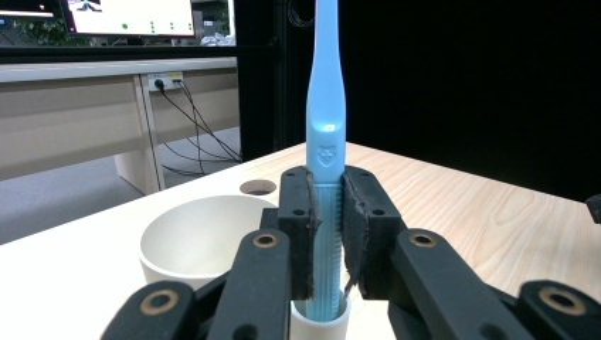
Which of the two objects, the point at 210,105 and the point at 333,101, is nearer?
the point at 333,101

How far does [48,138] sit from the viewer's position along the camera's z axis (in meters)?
1.218

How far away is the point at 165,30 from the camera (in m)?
1.670

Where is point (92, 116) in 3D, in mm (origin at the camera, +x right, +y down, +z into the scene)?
(-886, -228, 1301)

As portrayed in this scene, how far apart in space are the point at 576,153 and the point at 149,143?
1.597 m

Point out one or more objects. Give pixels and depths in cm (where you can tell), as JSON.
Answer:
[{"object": "small white holder", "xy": [319, 323]}, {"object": "blue toothbrush", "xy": [326, 133], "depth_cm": 9.6}, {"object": "white cup", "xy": [194, 237], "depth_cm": 18.8}]

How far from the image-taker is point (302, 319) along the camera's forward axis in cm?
9.5

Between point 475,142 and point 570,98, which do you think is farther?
point 475,142

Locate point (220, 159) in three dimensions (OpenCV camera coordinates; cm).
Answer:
(-56.2, -7.7, 215.9)

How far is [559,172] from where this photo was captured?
70.6cm

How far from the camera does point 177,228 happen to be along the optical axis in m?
0.179

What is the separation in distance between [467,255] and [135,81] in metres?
1.477

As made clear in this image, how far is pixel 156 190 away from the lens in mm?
1639

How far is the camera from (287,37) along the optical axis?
4.057 ft

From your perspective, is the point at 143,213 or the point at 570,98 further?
the point at 570,98

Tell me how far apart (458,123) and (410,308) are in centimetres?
86.8

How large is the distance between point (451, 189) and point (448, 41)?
55.5 cm

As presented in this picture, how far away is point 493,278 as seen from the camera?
0.262 meters
